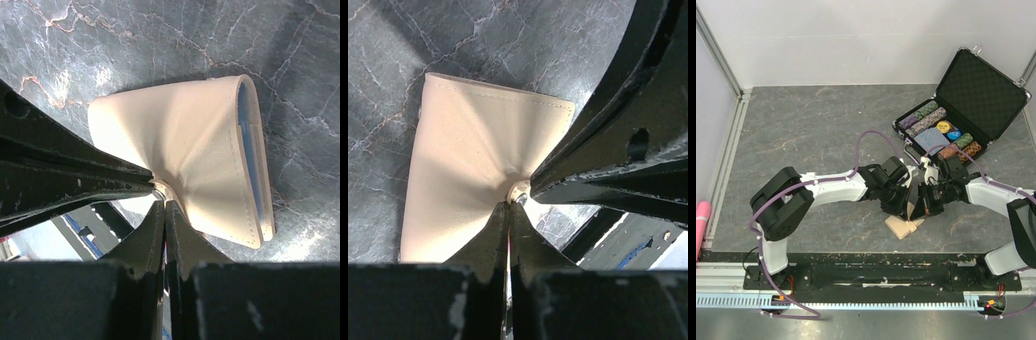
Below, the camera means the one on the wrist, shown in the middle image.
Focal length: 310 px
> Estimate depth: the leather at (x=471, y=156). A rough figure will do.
The leather at (x=471, y=156) has a depth from the camera of 135 millimetres.
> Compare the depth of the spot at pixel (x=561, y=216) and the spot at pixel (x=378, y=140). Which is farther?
Depth comparison of the spot at pixel (x=561, y=216) and the spot at pixel (x=378, y=140): the farther is the spot at pixel (x=561, y=216).
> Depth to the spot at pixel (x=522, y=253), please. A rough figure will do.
The spot at pixel (x=522, y=253) is at a depth of 85 millimetres.
